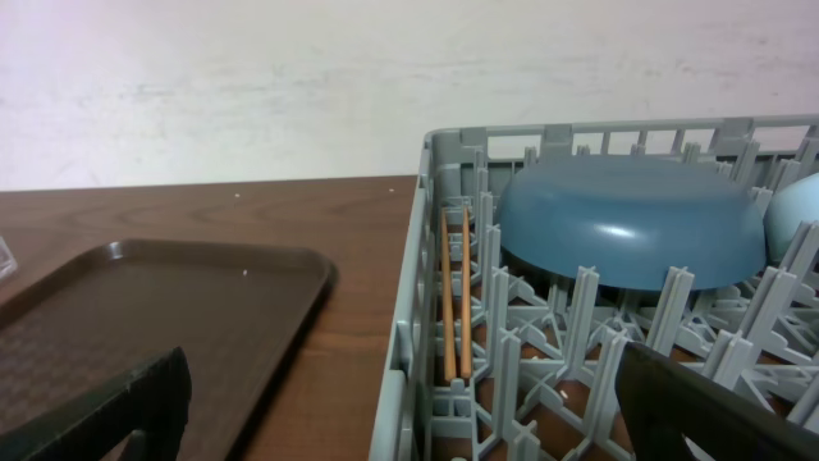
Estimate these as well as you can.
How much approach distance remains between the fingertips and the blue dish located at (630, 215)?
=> ~17.7 centimeters
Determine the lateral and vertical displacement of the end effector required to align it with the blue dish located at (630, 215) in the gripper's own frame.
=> right: 14.4 centimeters and down: 3.2 centimeters
